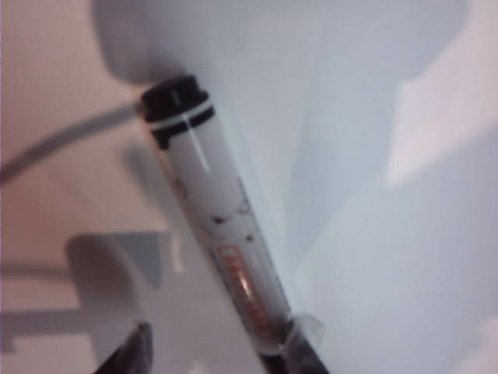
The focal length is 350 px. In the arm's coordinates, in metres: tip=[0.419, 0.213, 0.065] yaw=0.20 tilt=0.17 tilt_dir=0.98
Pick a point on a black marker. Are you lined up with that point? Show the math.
Black marker: pixel (209, 209)
Going straight down, the gripper lands at: (219, 275)
Offset right in the image ≈ -0.002 m
Offset up in the image ≈ 0.029 m
Image right, in the arm's axes = (cos(yaw), sin(yaw)) = (cos(0.20), sin(0.20)) = (0.980, 0.199)
Image up, in the arm's axes = (-sin(yaw), cos(yaw)) = (-0.199, 0.980)
Move = offset right × image right + offset up × image up = -0.002 × (0.980, 0.199) + 0.029 × (-0.199, 0.980) = (-0.008, 0.028) m
Goal = tip + move = (0.419, 0.213) + (-0.008, 0.028) = (0.411, 0.241) m
Distance to move = √((-0.008)² + 0.028²) = 0.029 m
Lined up (within 0.02 m)? 0.029 ≥ 0.02, so no
